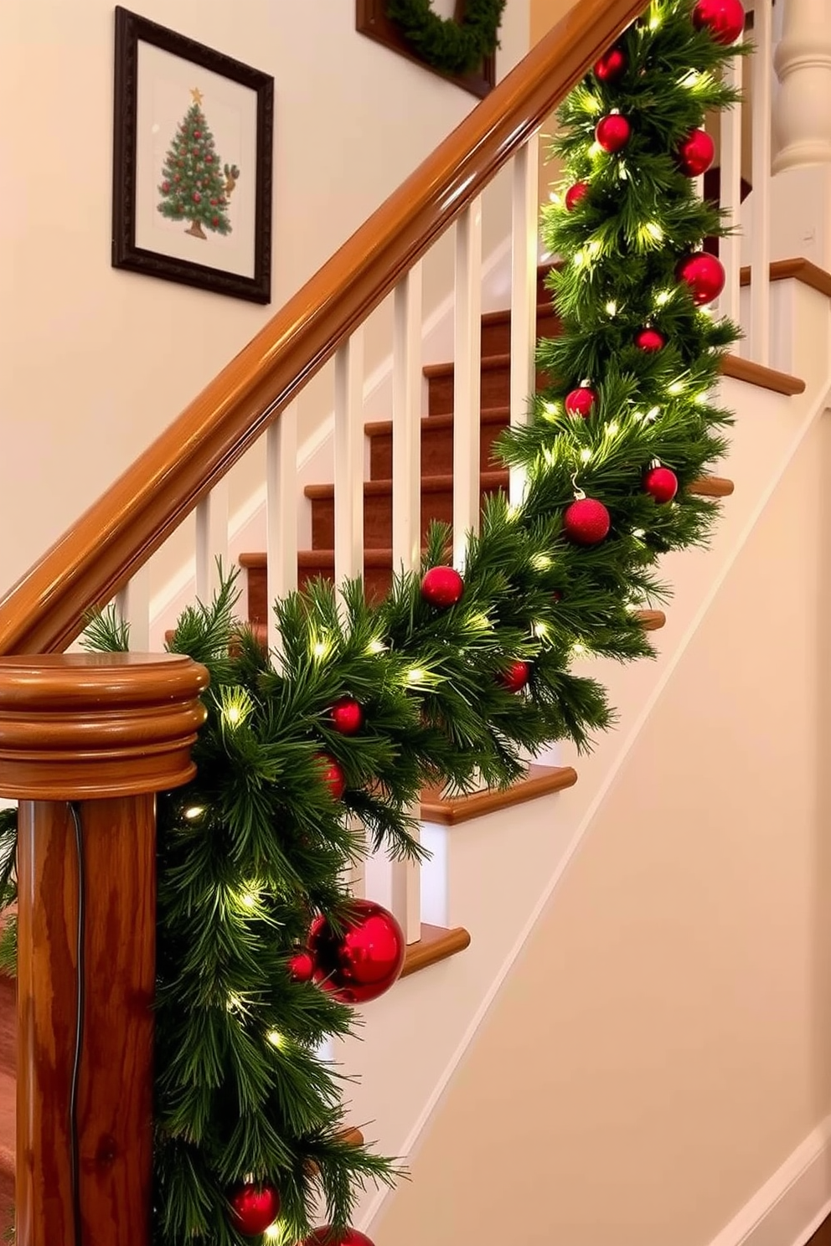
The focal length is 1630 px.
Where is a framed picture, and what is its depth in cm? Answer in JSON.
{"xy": [189, 162], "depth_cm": 288.1}
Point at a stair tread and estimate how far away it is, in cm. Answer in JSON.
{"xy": [503, 480], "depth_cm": 247.9}
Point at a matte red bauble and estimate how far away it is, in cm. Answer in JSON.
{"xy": [358, 954], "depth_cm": 177.0}
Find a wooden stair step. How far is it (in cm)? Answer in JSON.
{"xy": [429, 506], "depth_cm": 279.5}
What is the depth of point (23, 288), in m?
2.674
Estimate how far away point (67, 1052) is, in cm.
155.6
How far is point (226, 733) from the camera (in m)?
1.693
